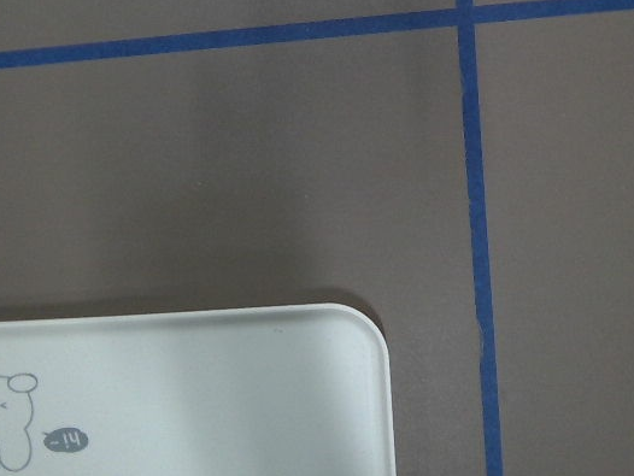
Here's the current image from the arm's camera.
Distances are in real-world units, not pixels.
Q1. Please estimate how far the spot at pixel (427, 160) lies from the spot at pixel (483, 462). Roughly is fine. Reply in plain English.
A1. From the spot at pixel (427, 160) to the spot at pixel (483, 462) it is 19 centimeters.

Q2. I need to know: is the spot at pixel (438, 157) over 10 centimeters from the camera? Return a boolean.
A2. True

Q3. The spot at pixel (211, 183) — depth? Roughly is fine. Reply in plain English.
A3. Along the camera's viewing axis, the spot at pixel (211, 183) is 34 centimeters out.

